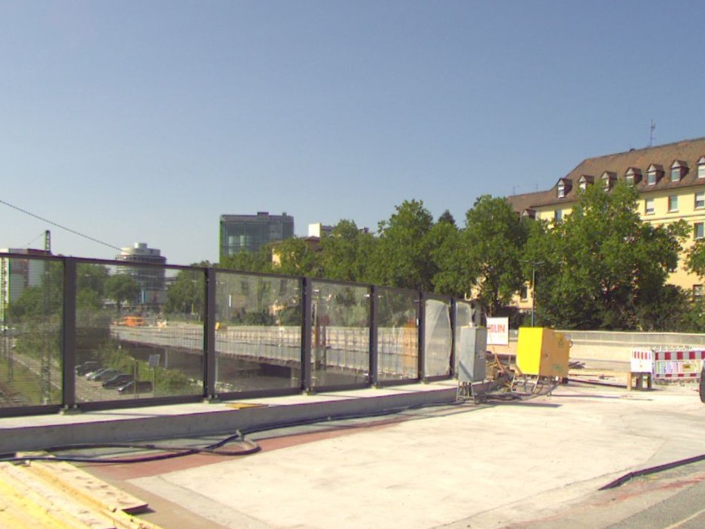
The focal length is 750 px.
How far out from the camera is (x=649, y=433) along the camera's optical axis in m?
11.0

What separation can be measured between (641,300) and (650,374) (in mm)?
53243

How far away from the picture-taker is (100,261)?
940cm

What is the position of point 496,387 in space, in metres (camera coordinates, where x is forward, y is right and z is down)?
(17.48, 3.40, 2.79)

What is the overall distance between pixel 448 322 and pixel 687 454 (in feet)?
26.1

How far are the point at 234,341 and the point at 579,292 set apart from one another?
33.6 meters

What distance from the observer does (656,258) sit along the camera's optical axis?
72565 mm

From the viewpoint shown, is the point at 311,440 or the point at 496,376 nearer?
the point at 311,440

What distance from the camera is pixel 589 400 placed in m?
15.5

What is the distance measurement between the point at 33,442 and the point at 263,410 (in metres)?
3.11

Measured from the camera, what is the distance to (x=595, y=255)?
71.7 m

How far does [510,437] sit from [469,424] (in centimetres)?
110

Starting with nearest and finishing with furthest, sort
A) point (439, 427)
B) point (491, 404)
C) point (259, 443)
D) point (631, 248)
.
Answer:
point (259, 443) < point (439, 427) < point (491, 404) < point (631, 248)

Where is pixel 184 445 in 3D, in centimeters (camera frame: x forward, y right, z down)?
(827, -187, 193)

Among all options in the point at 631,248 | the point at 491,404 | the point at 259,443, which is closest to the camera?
the point at 259,443

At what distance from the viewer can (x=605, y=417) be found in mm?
12740

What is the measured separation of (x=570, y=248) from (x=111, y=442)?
70161mm

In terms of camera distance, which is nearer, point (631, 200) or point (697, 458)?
point (697, 458)

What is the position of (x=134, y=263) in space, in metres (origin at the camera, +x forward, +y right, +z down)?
(9.69, -2.79, -0.01)

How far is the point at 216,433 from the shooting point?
941 centimetres

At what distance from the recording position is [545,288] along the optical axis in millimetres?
74773

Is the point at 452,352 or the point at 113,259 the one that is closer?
the point at 113,259

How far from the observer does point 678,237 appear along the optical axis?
246ft
